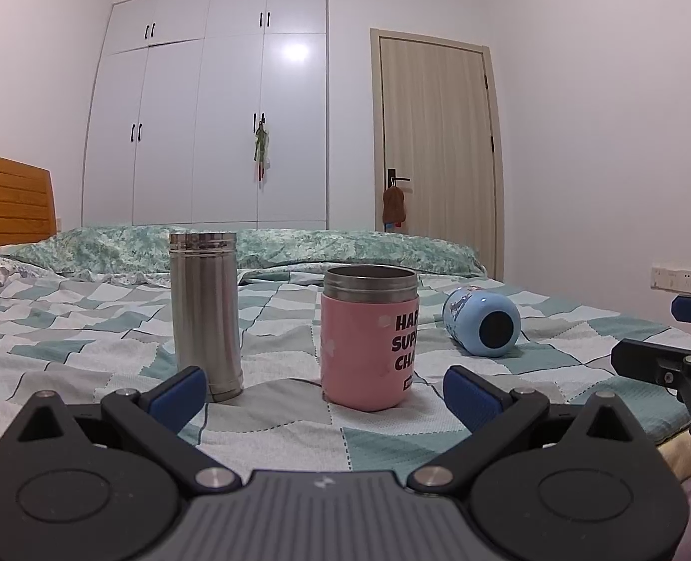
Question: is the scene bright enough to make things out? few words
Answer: yes, well lit

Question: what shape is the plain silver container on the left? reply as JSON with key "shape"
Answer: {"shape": "cylinder"}

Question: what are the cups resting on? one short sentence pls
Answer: They are on a bed with a patchwork-patterned cover.

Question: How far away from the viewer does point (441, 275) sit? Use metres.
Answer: 1.13 m.

